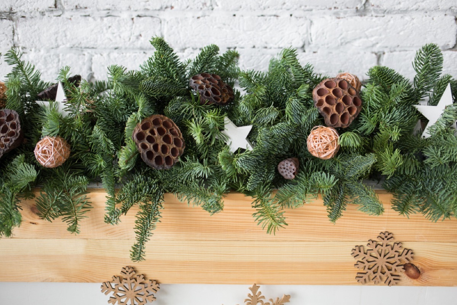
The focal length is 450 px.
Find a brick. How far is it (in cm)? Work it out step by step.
Pixel: (86, 32)
Edge pixels: (18, 32), (160, 31)
Apparent span = √((160 − 18)² + (32 − 31)²) = 142 px
Actual span ≈ 29.3 cm
Distance from the camera = focal length × actual span ÷ apparent span = 450 × 29.3 ÷ 142 = 92.9 cm
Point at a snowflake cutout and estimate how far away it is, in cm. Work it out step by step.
Pixel: (381, 260)
Edge pixels: (358, 268), (411, 249)
Apparent span = √((411 − 358)² + (268 − 249)²) = 56 px
Actual span ≈ 9.8 cm
Distance from the camera = focal length × actual span ÷ apparent span = 450 × 9.8 ÷ 56 = 78.8 cm
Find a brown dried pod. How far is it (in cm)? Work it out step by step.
Pixel: (159, 142)
Edge pixels: (146, 117), (171, 166)
Apparent span = √((171 − 146)² + (166 − 117)²) = 55 px
Actual span ≈ 8.2 cm
Distance from the camera = focal length × actual span ÷ apparent span = 450 × 8.2 ÷ 55 = 67.1 cm
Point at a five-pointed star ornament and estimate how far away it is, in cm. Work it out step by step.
Pixel: (237, 135)
Edge pixels: (224, 118), (247, 149)
Apparent span = √((247 − 224)² + (149 − 118)²) = 39 px
Actual span ≈ 6.1 cm
Distance from the camera = focal length × actual span ÷ apparent span = 450 × 6.1 ÷ 39 = 70.4 cm
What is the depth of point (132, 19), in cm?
92.0
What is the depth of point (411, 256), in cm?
79.3
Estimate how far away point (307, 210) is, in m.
0.764
